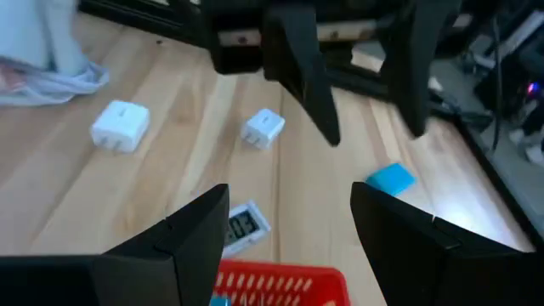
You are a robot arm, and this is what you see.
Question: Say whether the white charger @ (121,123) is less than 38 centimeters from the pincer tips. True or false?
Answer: true

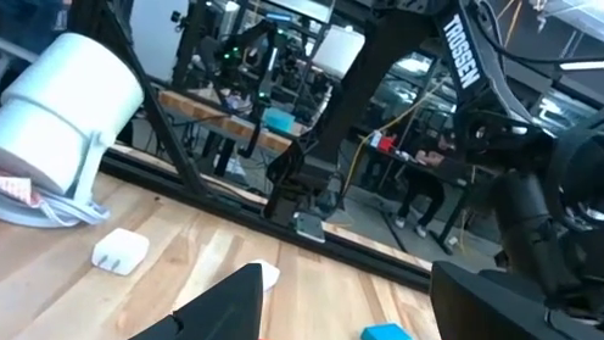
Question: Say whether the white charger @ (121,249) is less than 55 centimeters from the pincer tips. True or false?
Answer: true

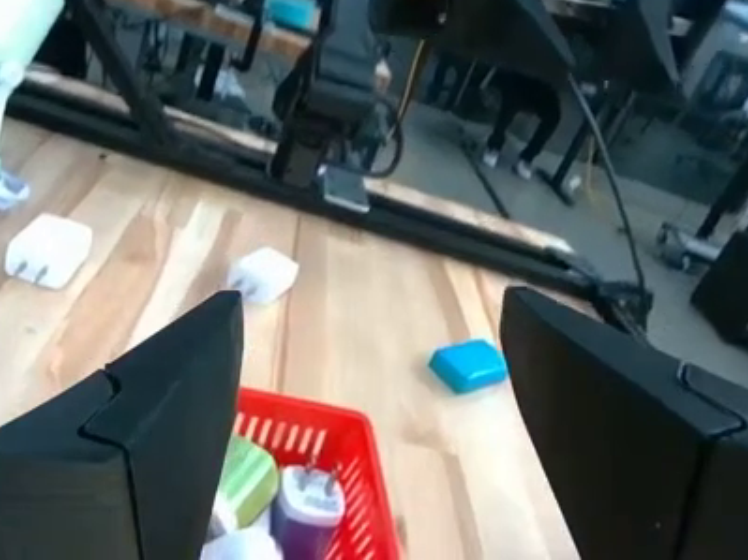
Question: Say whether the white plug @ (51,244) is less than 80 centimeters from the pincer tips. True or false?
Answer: true

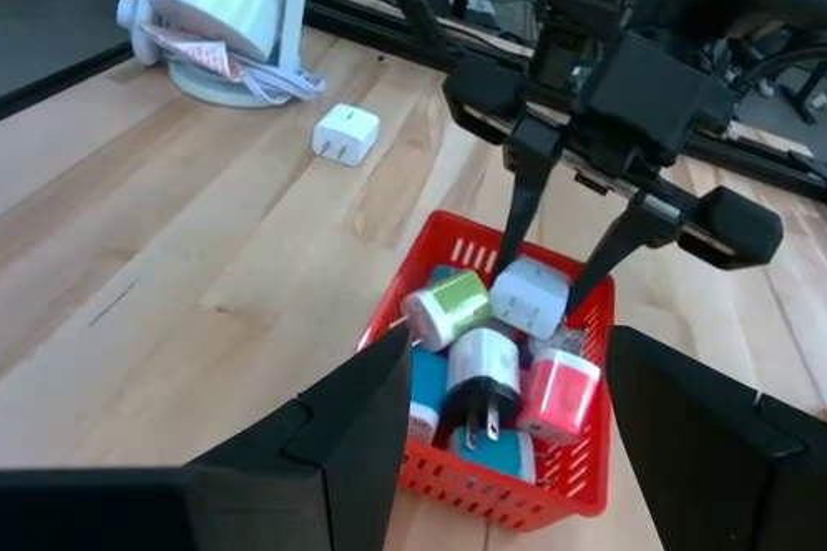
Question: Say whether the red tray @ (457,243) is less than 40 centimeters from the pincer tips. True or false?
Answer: true

